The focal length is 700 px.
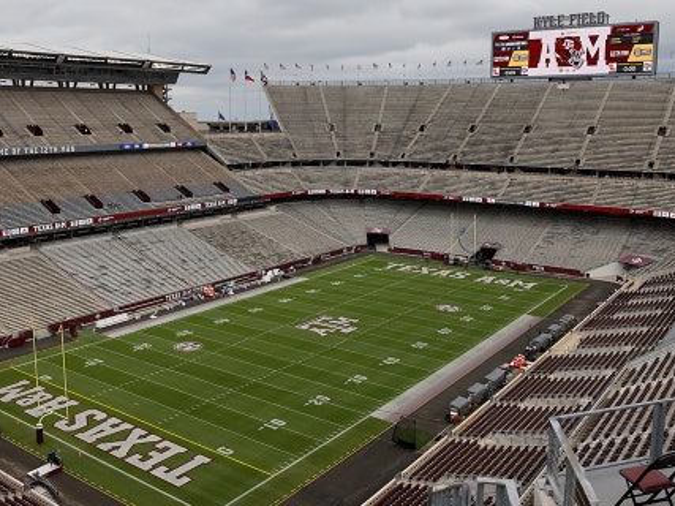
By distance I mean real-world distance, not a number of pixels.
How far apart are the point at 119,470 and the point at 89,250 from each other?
27.5m

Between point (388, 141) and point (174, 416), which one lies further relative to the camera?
point (388, 141)

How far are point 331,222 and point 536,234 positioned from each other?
1860cm

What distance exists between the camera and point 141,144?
2371 inches

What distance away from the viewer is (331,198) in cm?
7093

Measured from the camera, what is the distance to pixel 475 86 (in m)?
76.1

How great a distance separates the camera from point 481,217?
6534 cm

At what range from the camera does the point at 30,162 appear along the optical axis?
52.7 meters

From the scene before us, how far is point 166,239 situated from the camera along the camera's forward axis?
53.4 meters

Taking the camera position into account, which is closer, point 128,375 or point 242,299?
point 128,375

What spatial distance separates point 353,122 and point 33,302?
4489 cm

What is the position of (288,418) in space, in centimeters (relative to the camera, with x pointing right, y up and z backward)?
(-200, -670, -2829)

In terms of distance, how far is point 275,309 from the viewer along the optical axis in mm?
44242

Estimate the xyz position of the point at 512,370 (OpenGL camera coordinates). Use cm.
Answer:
(811, -547, -3306)

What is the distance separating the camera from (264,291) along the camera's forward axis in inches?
1927

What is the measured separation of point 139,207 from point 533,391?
117 feet

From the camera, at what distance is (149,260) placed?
49422 mm

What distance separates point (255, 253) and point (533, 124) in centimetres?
3115

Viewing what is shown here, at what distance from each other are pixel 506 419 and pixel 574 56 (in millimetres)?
48586

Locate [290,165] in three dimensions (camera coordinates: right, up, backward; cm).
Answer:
(-493, 907, -7208)

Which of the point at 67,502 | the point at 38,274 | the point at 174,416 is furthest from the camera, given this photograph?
the point at 38,274

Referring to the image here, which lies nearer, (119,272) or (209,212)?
(119,272)

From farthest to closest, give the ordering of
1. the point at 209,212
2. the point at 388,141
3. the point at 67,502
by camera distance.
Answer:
the point at 388,141
the point at 209,212
the point at 67,502
